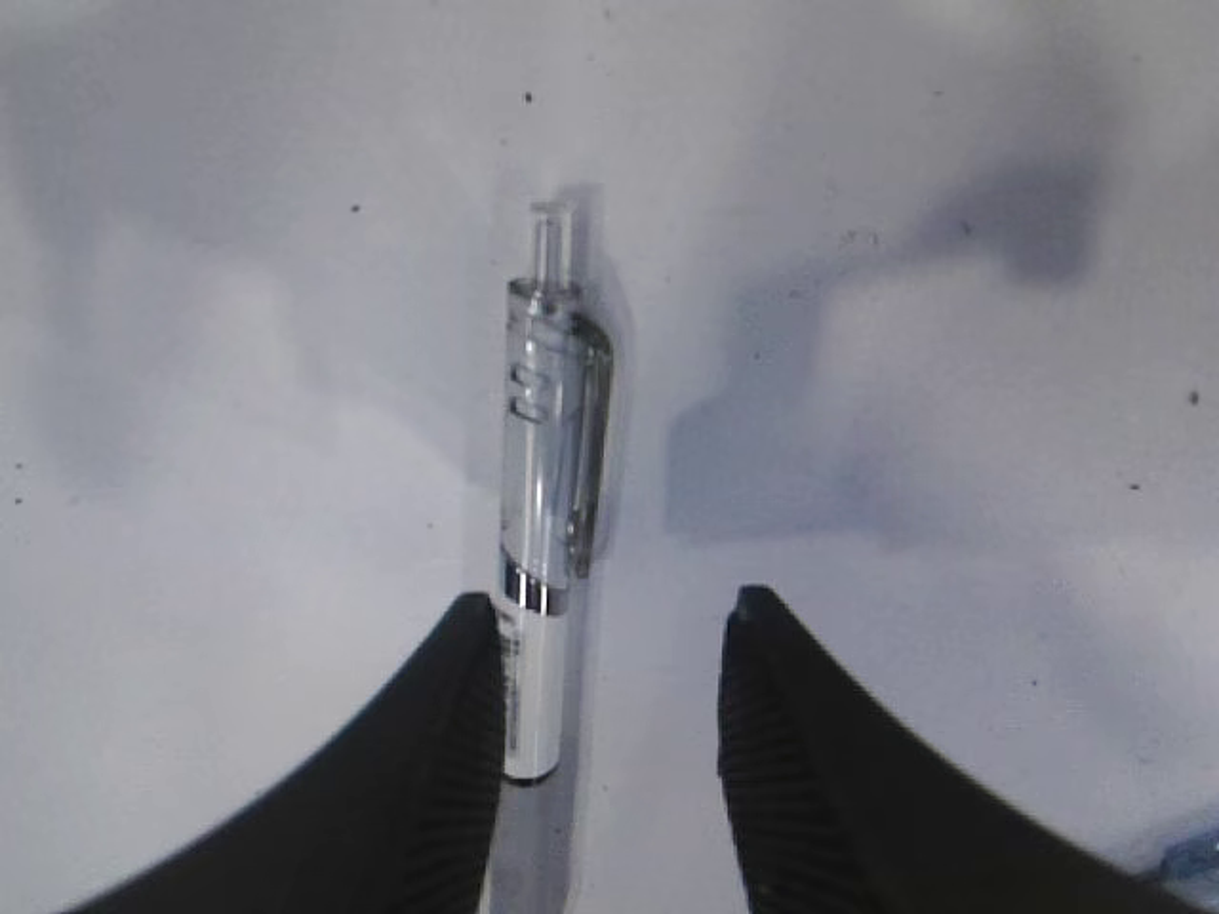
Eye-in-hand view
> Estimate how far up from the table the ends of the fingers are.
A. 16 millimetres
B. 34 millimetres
B.
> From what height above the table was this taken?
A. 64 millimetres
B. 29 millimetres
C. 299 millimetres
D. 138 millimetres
D.
